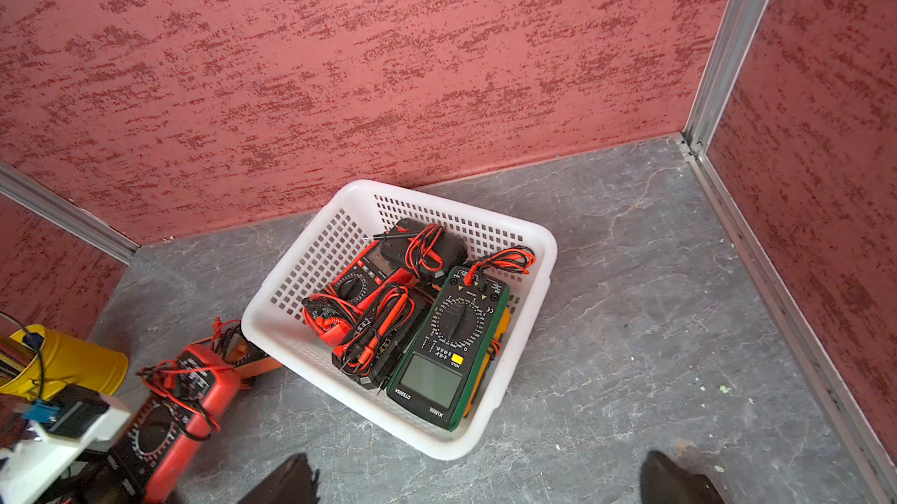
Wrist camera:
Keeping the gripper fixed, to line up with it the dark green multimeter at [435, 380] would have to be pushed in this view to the right.
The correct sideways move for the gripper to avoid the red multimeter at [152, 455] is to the right.
